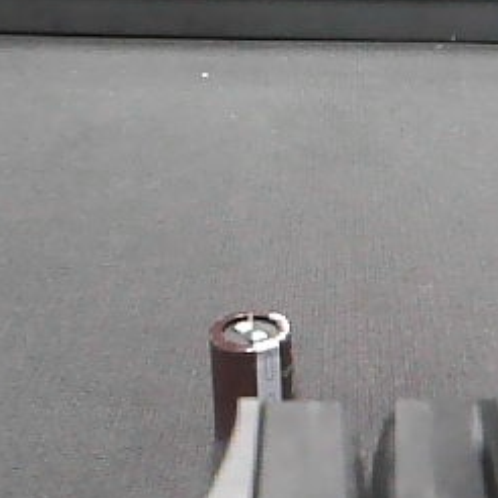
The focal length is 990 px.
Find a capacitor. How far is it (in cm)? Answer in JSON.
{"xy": [250, 371], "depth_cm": 34.9}
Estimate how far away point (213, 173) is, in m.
0.60
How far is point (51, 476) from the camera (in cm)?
34.8
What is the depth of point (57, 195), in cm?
57.2
